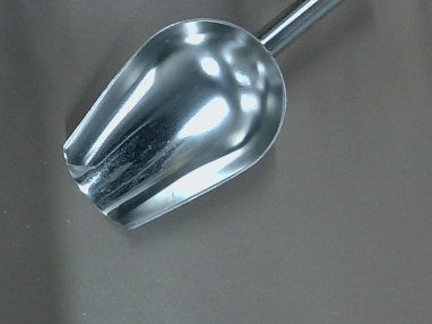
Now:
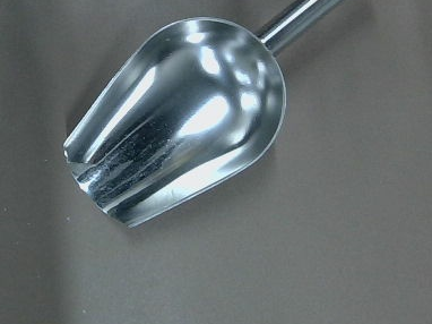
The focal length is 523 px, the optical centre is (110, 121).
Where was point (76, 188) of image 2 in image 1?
[76, 190]
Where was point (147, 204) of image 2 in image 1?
[147, 206]
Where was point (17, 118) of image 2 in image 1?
[16, 120]
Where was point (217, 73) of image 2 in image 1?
[217, 74]
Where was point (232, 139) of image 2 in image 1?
[232, 141]
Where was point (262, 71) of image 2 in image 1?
[262, 73]
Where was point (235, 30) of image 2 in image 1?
[235, 31]
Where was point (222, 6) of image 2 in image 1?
[221, 7]
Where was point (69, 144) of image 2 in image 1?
[69, 146]
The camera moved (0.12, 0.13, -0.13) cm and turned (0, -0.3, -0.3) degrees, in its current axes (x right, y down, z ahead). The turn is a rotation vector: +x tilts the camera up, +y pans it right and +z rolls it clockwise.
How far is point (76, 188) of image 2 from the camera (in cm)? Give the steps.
In image 1: (76, 190)
Lens distortion: small
Without the rotation = (76, 190) rotated by (0, 0.3, 0.3) degrees = (78, 190)
Disparity in x = 78 − 76 = 2 px, too small to triangulate
Estimated depth ≈ 35.4 cm
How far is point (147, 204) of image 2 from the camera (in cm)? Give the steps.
In image 1: (147, 206)
Lens distortion: small
Without the rotation = (147, 206) rotated by (0, 0.3, 0.3) degrees = (149, 206)
Disparity in x = 149 − 147 = 2 px, too small to triangulate
Estimated depth ≈ 32.9 cm
